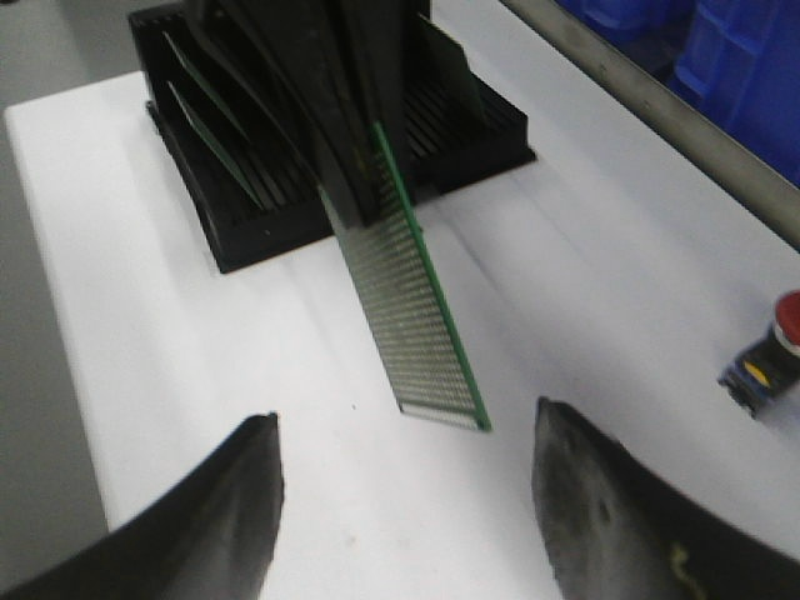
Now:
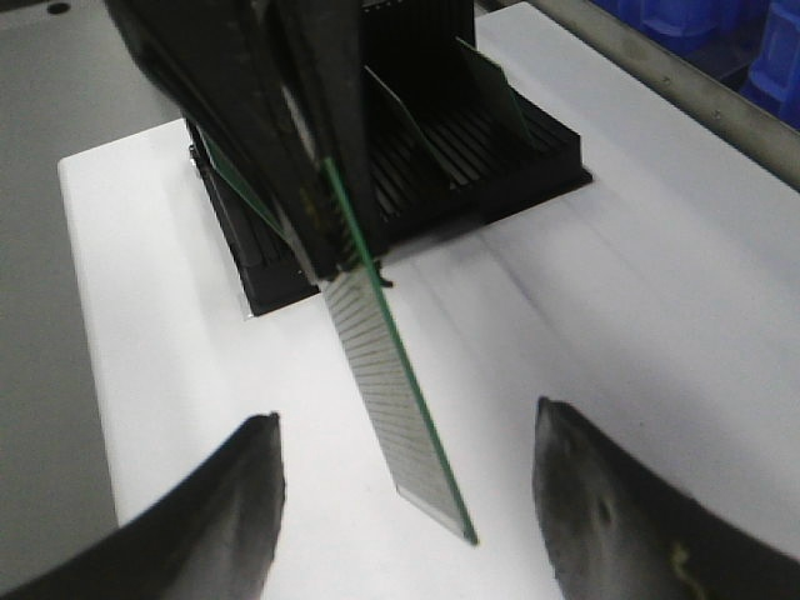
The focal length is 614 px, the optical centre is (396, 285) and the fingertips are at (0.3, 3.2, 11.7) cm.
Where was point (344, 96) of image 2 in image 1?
[388, 72]
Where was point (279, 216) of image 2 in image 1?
[324, 169]
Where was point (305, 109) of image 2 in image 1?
[356, 80]
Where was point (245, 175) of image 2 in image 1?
[289, 133]
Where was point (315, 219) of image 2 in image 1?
[364, 172]
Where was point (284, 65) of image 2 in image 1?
[341, 42]
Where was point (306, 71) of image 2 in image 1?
[360, 49]
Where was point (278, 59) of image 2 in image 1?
[337, 37]
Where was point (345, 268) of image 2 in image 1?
[382, 216]
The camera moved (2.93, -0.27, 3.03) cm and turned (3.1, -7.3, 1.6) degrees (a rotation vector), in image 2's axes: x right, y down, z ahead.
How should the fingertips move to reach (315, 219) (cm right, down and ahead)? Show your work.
In image 1: (364, 172)
Lens distortion: small
With the camera's turn undone = (364, 172) rotated by (-3.1, 7.3, -1.6) degrees = (440, 206)
Shift in x = 440 - 315 = 125 px
Pixels from centre = 440 - 396 = 44 px
Depth = (focal length · move right - pixels from centre · move ahead) / shift = (614 · 2.93 - 44 · 3.03) / 125 = (1799.02 - 133.32) / 125 = 1665.7 / 125 = 13.3 cm
Right of the camera = (x - centre x) · depth / focal length = (315 - 396) · 13.3 / 614 = -1.8 cm
Down from the camera = (y - centre y) · depth / focal length = (219 - 285) · 13.3 / 614 = -1.4 cm
Offset = (right, down, depth) - fingertips = (-1.8, -1.4, 13.3) - (0.3, 3.2, 11.7) = (-2.1, -4.6, 1.6) cm
Would the fingertips close on that exact spot? no
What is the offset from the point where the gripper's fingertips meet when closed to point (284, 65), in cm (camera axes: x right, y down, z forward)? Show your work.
In image 1: (341, 42)
Lens distortion: small
With the camera's turn undone = (341, 42) rotated by (-3.1, 7.3, -1.6) degrees = (414, 81)
Shift in x = 414 - 284 = 130 px
Pixels from centre = 414 - 396 = 18 px
Depth = (focal length · move right - pixels from centre · move ahead) / shift = (614 · 2.93 - 18 · 3.03) / 130 = (1799.02 - 54.54) / 130 = 1744.48 / 130 = 13.4 cm
Right of the camera = (x - centre x) · depth / focal length = (284 - 396) · 13.4 / 614 = -2.4 cm
Down from the camera = (y - centre y) · depth / focal length = (65 - 285) · 13.4 / 614 = -4.8 cm
Offset = (right, down, depth) - fingertips = (-2.4, -4.8, 13.4) - (0.3, 3.2, 11.7) = (-2.7, -8.0, 1.7) cm
Would the fingertips close on that exact spot? no
